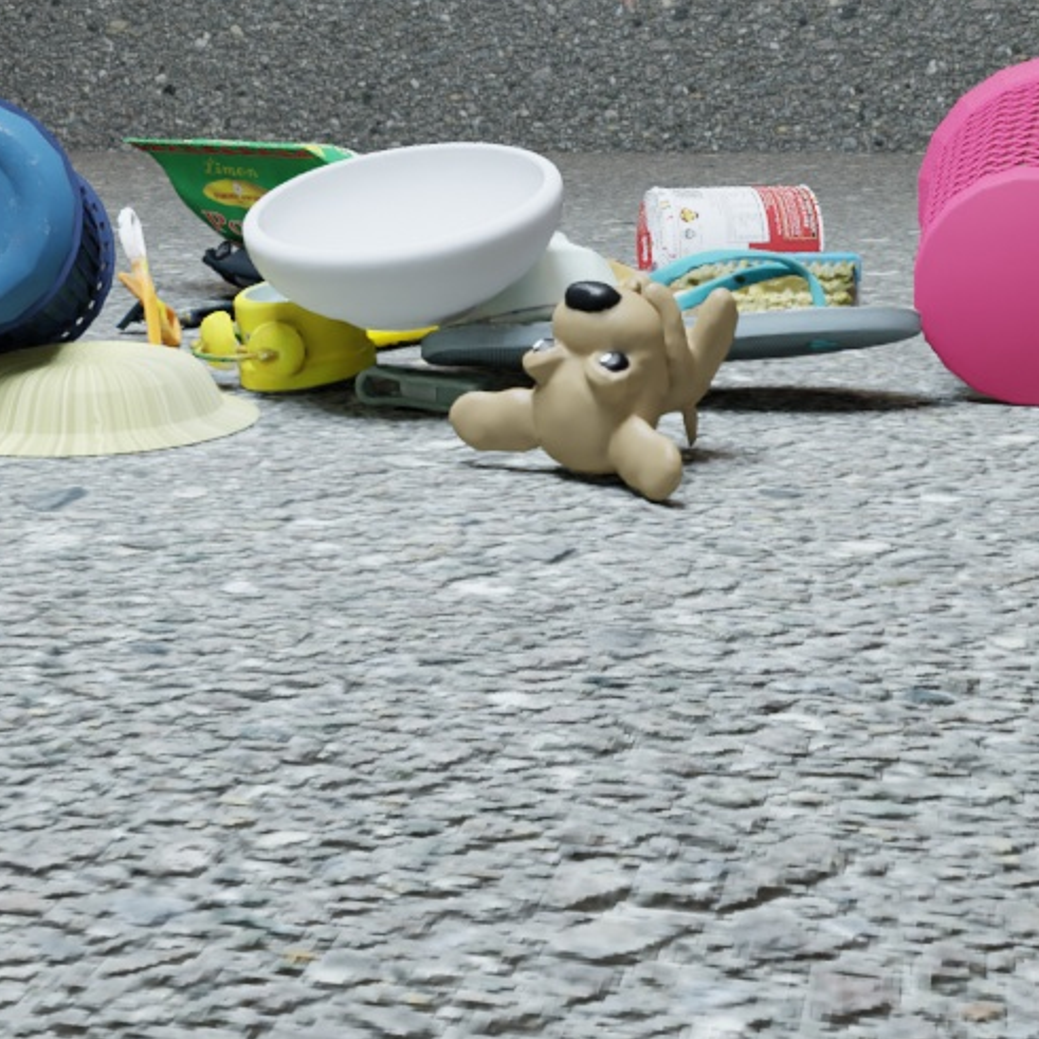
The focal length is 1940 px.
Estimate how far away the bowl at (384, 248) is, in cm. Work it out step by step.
Edge pixels: (244, 245), (560, 212)
Actual size parallel to the image plane ≈ 17.5 cm
Size in the image = √((560 - 244)² + (245 - 212)²) = 318 px
Distance = focal length · actual size / size in the image = 1940 · 17.5 / 318 = 106.8 cm
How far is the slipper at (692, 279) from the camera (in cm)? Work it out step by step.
Edge pixels: (424, 339), (919, 320)
Actual size parallel to the image plane ≈ 27.1 cm
Size in the image = √((919 - 424)² + (339 - 320)²) = 495 px
Distance = focal length · actual size / size in the image = 1940 · 27.1 / 495 = 106.2 cm
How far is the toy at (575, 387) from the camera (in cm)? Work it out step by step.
Edge pixels: (450, 407), (682, 476)
Actual size parallel to the image plane ≈ 11.3 cm
Size in the image = √((682 - 450)² + (476 - 407)²) = 242 px
Distance = focal length · actual size / size in the image = 1940 · 11.3 / 242 = 90.6 cm
